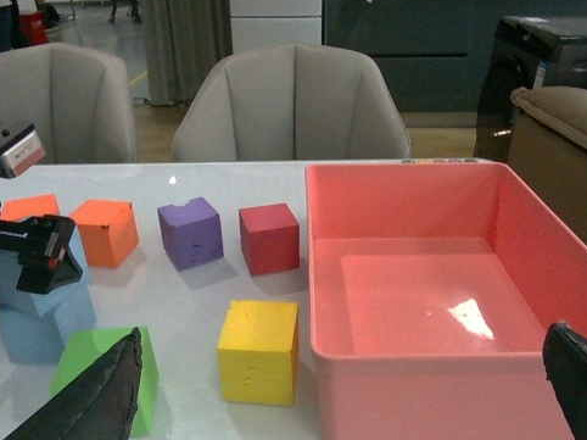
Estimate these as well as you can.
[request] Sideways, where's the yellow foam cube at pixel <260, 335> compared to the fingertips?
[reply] Best guess: 2.7 cm to the left.
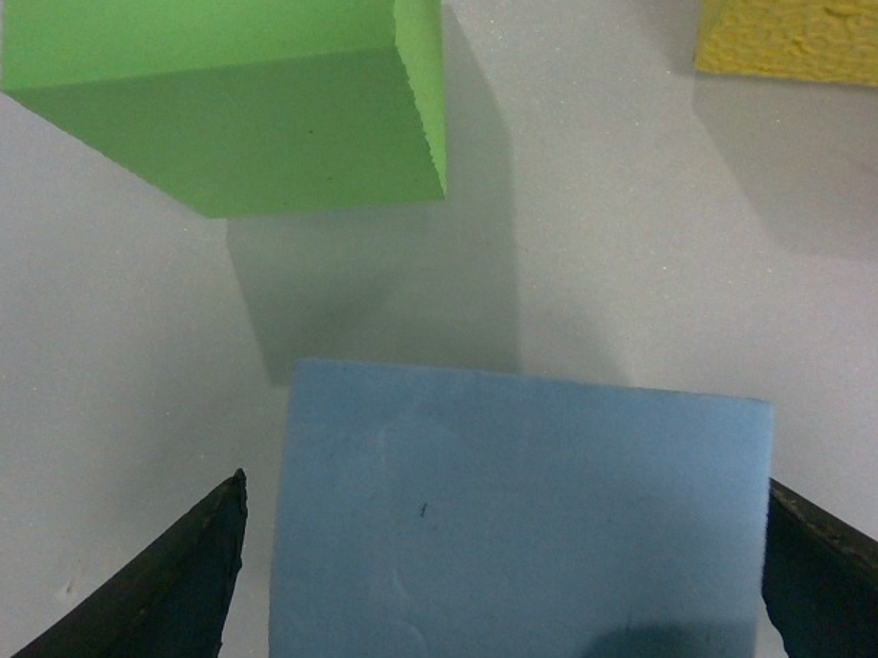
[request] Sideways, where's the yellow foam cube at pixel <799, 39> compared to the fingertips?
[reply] Best guess: 7.2 cm to the right.
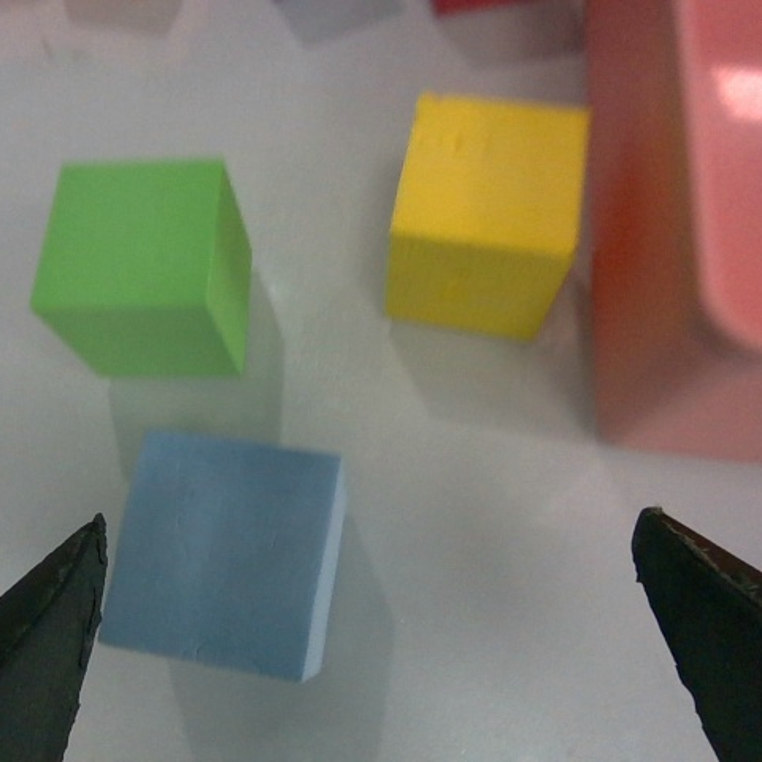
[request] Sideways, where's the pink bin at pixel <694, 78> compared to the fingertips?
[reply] Best guess: 9.6 cm to the right.
